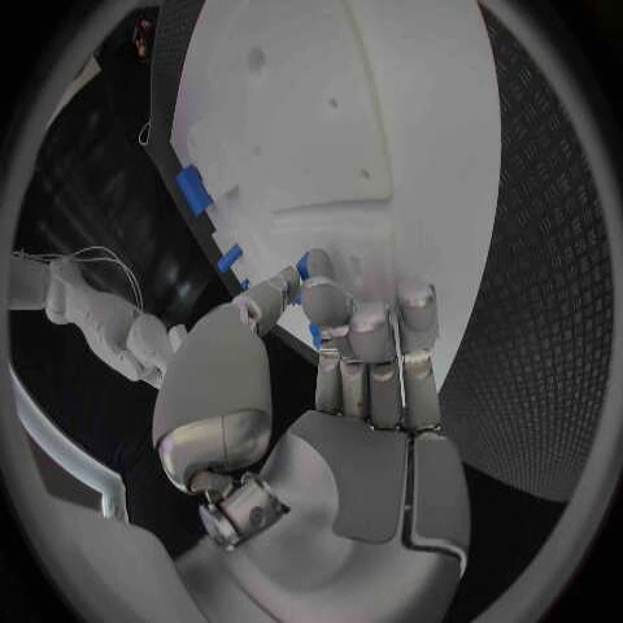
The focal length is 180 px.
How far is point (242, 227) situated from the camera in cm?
20.8

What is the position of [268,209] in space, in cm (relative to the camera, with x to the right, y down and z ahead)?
(-4.2, -7.5, 14.9)

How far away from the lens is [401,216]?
0.08m

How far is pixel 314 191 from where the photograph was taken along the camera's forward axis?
9.9 centimetres

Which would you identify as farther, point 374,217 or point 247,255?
point 247,255

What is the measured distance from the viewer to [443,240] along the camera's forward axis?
7.3 centimetres

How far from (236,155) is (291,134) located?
78 mm

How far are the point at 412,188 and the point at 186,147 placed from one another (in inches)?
11.67

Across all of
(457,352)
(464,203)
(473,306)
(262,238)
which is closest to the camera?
(464,203)

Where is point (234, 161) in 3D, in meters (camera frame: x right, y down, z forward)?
(-0.076, -0.114, 0.135)

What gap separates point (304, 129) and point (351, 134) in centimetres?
2.8

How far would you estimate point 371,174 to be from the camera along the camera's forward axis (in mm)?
72

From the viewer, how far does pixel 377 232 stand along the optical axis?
0.09m

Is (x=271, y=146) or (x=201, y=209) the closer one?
(x=271, y=146)

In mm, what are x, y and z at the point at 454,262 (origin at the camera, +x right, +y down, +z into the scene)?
(74, -21, 75)

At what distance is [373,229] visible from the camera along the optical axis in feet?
0.31

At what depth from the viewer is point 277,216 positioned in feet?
0.49

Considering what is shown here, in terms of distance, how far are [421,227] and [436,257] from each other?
0.02 metres

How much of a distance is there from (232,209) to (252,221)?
0.141 feet

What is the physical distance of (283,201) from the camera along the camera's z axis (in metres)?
0.12

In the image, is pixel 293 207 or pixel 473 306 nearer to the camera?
pixel 473 306

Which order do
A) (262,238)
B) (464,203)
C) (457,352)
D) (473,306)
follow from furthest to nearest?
1. (262,238)
2. (457,352)
3. (473,306)
4. (464,203)

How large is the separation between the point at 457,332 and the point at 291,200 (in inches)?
5.43
